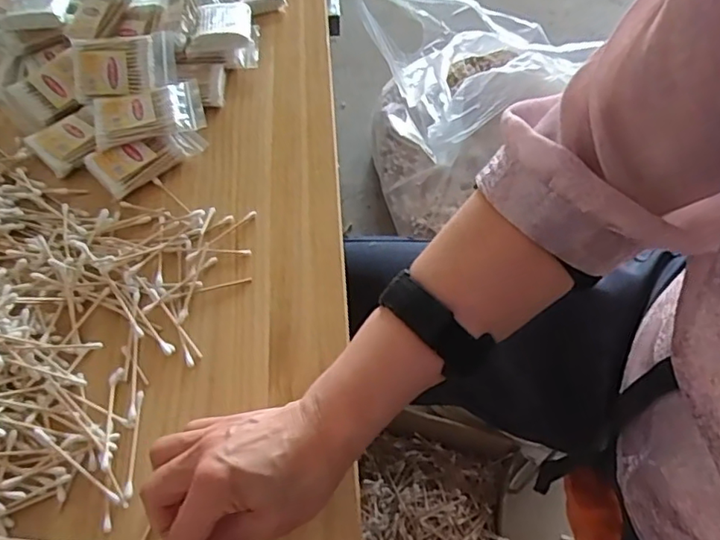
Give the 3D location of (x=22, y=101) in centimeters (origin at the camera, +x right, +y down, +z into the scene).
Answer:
(-30.9, -15.4, 54.3)

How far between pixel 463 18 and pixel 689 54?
3.015ft

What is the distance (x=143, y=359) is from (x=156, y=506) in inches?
4.69

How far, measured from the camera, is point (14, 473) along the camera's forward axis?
38.4 cm

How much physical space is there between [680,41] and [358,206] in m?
0.91

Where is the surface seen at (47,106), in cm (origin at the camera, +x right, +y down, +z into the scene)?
(-28.8, -15.1, 54.7)

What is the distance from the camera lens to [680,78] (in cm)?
25.3

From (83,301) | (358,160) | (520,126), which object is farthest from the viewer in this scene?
(358,160)

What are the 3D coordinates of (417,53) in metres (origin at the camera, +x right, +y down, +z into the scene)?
(0.107, -0.399, 1.094)

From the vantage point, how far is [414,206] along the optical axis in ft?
3.15

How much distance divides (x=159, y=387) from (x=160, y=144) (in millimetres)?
221

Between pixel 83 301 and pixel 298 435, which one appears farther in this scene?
pixel 83 301

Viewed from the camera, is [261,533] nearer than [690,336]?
No

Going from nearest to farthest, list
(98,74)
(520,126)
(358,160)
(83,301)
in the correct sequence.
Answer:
(520,126) → (83,301) → (98,74) → (358,160)

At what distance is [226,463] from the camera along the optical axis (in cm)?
32.4

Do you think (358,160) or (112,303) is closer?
(112,303)

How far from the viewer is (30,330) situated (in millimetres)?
427

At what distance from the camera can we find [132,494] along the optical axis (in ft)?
1.25

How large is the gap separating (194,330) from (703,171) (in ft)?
1.13

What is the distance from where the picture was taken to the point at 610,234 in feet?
1.04

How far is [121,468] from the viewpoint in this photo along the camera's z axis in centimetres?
39.0

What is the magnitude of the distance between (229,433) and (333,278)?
176 millimetres

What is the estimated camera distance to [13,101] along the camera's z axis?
21.39 inches
